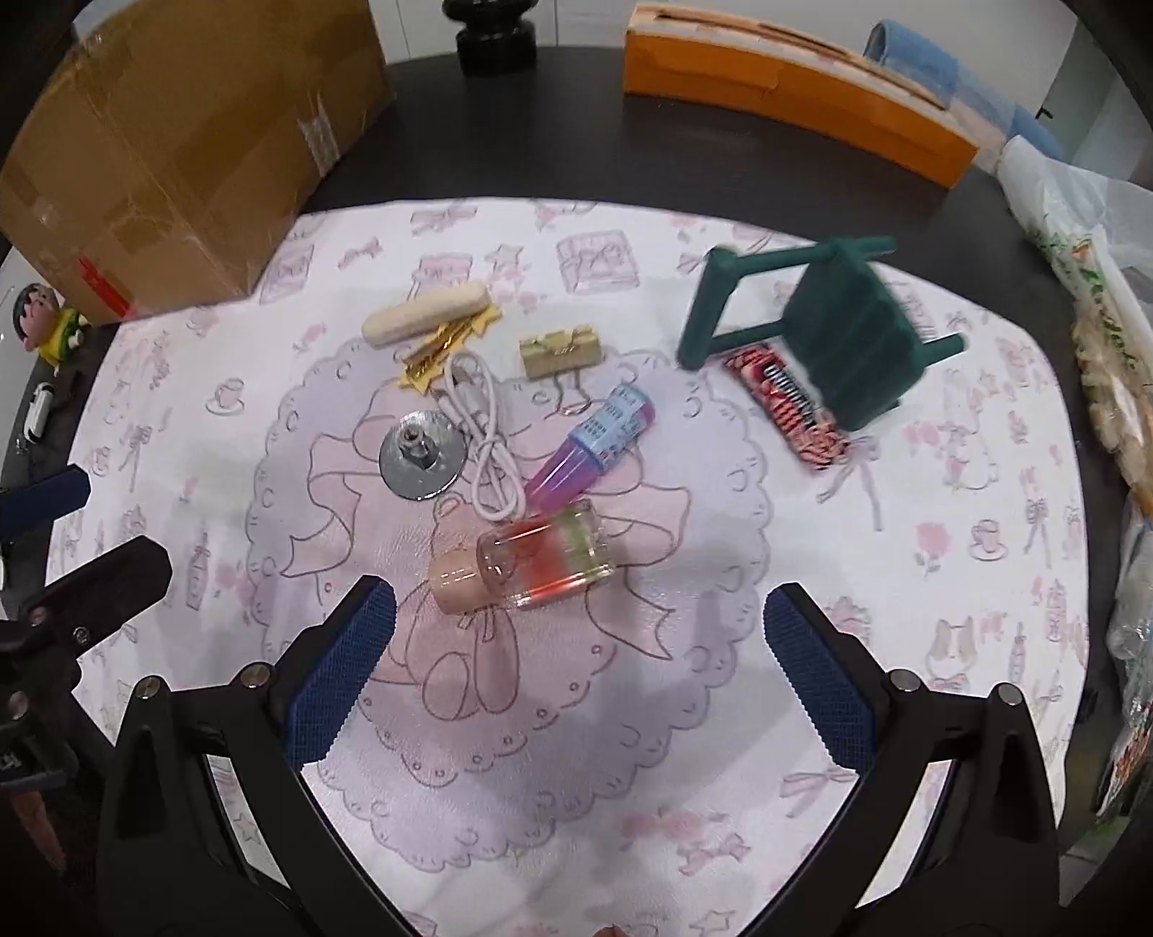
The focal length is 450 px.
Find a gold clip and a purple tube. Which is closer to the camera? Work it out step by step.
Gold clip: pixel (561, 352), depth ≈ 17.5 cm
Purple tube: pixel (591, 451), depth ≈ 15.4 cm
Comparison: 15.4 < 17.5
Closer to the camera: purple tube
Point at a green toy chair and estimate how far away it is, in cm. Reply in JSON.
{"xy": [829, 332], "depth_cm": 15.4}
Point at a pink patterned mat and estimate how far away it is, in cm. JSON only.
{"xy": [649, 757], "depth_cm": 13.2}
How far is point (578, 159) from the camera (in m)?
0.240
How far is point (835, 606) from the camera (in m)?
0.149
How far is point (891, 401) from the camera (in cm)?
13.8
